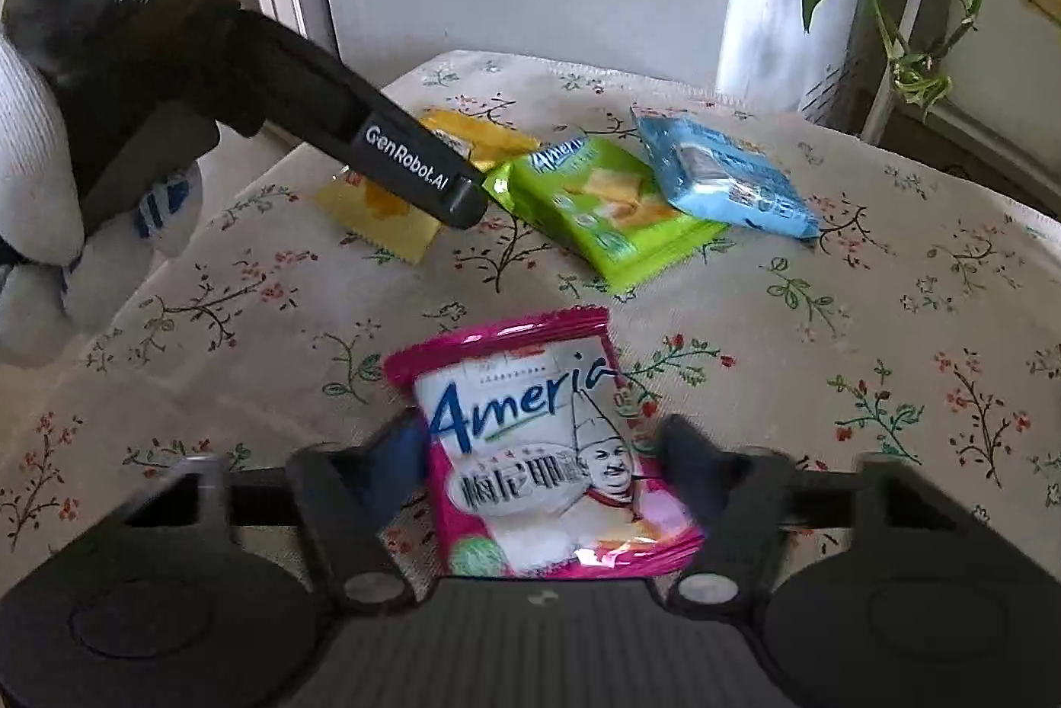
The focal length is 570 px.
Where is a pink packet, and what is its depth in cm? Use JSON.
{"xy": [543, 477], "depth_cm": 12.5}
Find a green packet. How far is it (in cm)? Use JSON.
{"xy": [586, 191], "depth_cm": 21.5}
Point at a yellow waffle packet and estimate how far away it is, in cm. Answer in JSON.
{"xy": [361, 206], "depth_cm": 21.8}
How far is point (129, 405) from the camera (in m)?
0.16
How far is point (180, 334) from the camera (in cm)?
18.5
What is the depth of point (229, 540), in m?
0.06
